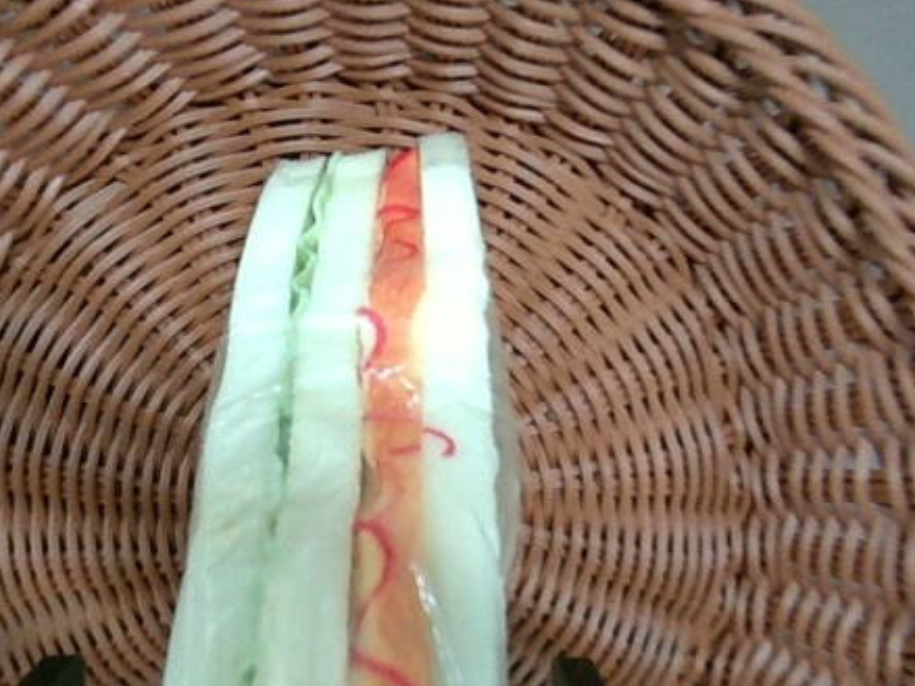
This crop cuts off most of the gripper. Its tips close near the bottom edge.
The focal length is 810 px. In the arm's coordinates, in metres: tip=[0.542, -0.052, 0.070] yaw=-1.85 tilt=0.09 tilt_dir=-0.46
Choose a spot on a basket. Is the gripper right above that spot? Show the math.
Basket: at (713, 363)
Spot straight below the gripper: (325, 672)
Gap right in the image ≈ 0.100 m
Gap up in the image ≈ 0.060 m
Image right, in the arm's axes = (cos(yaw), sin(yaw)) = (cos(-1.85), sin(-1.85)) = (-0.276, -0.961)
Image up, in the arm's axes = (-sin(yaw), cos(yaw)) = (0.961, -0.276)
Move = gap right × image right + gap up × image up = 0.100 × (-0.276, -0.961) + 0.060 × (0.961, -0.276) = (0.030, -0.113) m
Goal = tip + move = (0.542, -0.052) + (0.030, -0.113) = (0.572, -0.165) m
Distance to move = √(0.030² + (-0.113)²) = 0.117 m
Lined up (within 0.02 m)? 0.117 ≥ 0.02, so no
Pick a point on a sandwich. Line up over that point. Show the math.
Sandwich: at (340, 530)
Spot straight below the gripper: (325, 672)
Gap right in the image ≈ 0.005 m
Gap up in the image ≈ 0.038 m
Image right, in the arm's axes = (cos(yaw), sin(yaw)) = (cos(-1.85), sin(-1.85)) = (-0.276, -0.961)
Image up, in the arm's axes = (-sin(yaw), cos(yaw)) = (0.961, -0.276)
Move = gap right × image right + gap up × image up = 0.005 × (-0.276, -0.961) + 0.038 × (0.961, -0.276) = (0.035, -0.015) m
Goal = tip + move = (0.542, -0.052) + (0.035, -0.015) = (0.577, -0.067) m
Distance to move = √(0.035² + (-0.015)²) = 0.038 m
Lined up before the move (within 0.02 m)? 0.038 ≥ 0.02, so no
